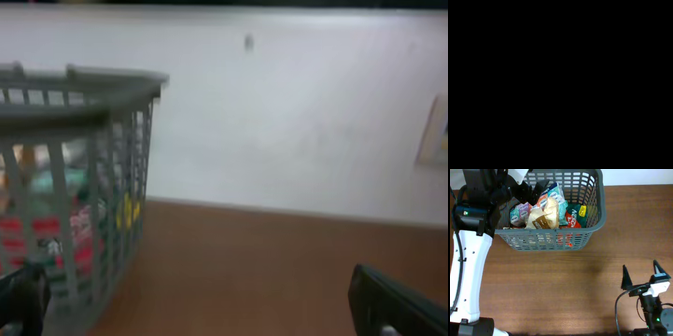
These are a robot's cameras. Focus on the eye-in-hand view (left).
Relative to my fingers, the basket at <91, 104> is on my left.
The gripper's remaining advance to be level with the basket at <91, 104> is 6.8 inches.
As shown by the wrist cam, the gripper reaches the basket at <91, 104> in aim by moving up.
